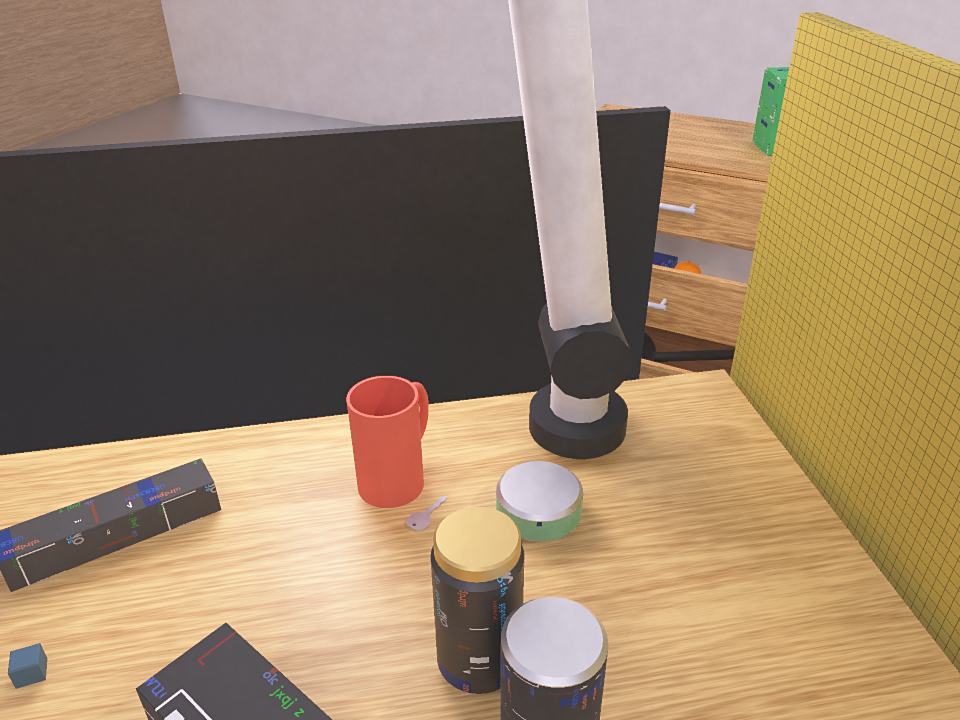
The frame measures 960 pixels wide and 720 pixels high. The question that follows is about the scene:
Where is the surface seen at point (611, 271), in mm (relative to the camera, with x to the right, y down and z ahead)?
(201, -135, 1246)

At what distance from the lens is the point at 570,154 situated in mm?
710

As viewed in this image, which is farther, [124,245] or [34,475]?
[124,245]

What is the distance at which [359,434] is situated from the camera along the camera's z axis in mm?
778

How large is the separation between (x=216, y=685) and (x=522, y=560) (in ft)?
0.777

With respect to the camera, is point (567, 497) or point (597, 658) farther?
point (567, 497)

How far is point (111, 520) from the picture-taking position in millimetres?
758

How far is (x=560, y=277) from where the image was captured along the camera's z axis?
0.784 m

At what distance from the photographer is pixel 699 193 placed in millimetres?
1608

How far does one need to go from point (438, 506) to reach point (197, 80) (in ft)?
14.713

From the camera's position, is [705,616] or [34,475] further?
[34,475]

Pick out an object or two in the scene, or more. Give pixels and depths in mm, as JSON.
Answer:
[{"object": "mug", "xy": [388, 439], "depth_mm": 773}, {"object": "jar", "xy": [474, 594], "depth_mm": 575}]

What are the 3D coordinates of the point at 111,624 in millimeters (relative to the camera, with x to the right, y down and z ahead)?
(-320, 229, 706)

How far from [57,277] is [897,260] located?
1.006m

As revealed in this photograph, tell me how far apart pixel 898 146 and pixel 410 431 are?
0.497 meters

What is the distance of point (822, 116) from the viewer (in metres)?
0.786

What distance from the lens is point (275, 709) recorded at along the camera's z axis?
56.8 cm

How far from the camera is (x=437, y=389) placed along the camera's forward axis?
1.307 metres
